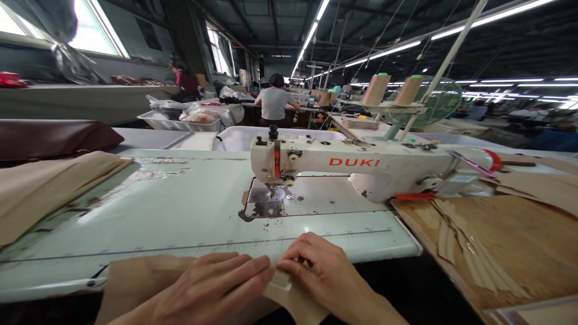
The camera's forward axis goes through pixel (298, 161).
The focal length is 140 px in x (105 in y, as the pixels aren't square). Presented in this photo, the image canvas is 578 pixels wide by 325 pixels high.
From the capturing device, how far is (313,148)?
26.8 centimetres

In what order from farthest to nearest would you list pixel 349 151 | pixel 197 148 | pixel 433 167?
1. pixel 197 148
2. pixel 433 167
3. pixel 349 151

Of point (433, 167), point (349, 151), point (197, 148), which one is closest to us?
point (349, 151)

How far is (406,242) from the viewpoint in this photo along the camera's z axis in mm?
307

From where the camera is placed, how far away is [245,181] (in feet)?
1.436

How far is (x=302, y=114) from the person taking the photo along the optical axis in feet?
7.260

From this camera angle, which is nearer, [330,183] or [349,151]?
[349,151]

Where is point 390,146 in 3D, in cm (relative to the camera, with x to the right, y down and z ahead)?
(20.3, -4.5, 30.9)

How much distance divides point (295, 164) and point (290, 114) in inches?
85.72

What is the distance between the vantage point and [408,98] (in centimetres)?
46.9

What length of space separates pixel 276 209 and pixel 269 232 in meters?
0.069

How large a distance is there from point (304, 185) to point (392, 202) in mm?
255

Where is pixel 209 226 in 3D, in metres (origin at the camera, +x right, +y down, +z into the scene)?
(-0.192, 0.184, 0.299)

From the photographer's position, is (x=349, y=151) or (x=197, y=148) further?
(x=197, y=148)

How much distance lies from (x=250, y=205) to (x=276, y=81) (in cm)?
180.2

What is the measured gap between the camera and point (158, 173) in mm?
442

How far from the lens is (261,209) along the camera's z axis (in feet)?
1.142

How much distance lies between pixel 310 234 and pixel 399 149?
0.280 m

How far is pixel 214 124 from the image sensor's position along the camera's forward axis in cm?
131.6

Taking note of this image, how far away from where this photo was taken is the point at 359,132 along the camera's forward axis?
4.139 feet

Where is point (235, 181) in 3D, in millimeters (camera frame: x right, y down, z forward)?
(-198, 82, 437)

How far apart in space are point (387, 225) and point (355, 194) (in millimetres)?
125
